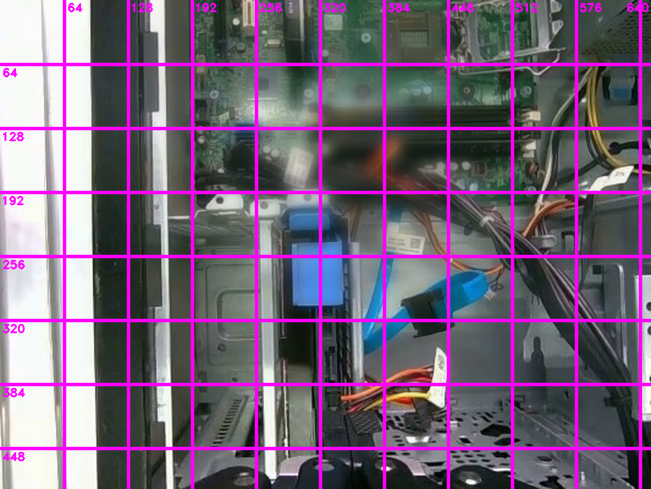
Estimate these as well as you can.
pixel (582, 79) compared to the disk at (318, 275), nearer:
The disk at (318, 275)
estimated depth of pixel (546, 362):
30.4 centimetres
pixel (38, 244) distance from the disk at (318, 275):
25.7 centimetres
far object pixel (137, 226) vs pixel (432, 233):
Pixel (432, 233)
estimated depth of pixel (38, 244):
35.1 centimetres
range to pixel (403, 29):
34.9 centimetres
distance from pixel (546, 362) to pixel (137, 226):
25.6 centimetres
